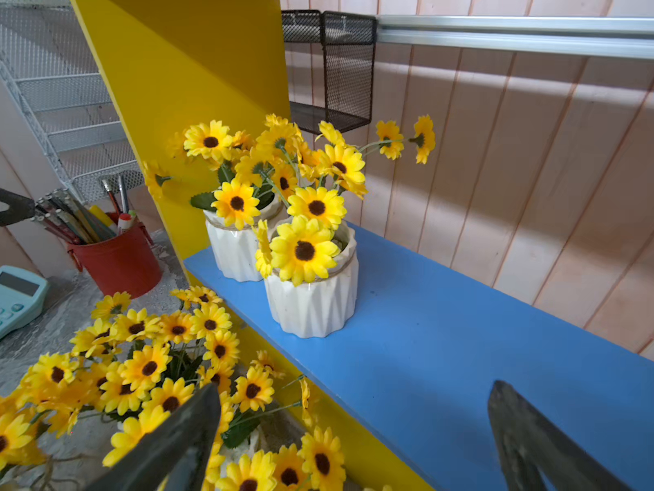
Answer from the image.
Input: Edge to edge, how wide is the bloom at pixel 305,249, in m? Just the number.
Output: 0.033
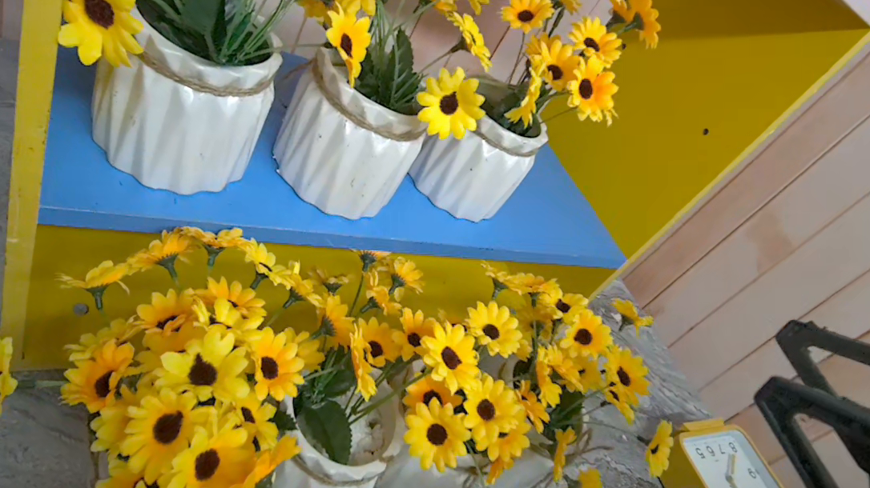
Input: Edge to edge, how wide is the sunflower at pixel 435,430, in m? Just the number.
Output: 0.034
